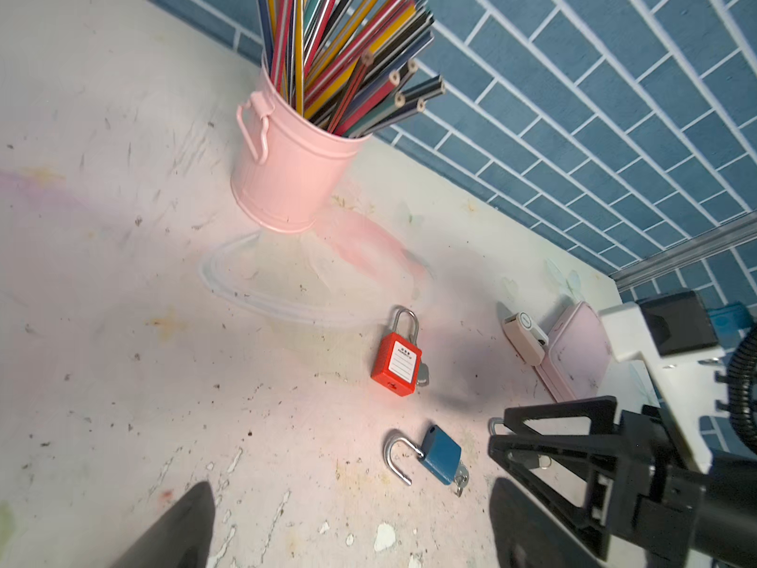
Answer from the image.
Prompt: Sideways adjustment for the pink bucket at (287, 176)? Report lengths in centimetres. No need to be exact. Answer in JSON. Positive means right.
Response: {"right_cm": -5}

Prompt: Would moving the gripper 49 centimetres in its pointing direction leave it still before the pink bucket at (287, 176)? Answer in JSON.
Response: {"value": false}

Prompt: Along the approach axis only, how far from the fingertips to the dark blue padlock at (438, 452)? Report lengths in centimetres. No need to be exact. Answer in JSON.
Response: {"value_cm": 15}

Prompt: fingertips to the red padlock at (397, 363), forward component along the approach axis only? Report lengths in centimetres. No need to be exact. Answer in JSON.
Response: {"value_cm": 19}

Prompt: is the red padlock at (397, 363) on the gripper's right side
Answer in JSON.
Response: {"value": true}

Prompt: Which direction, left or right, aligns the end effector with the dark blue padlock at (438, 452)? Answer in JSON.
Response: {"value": "right"}

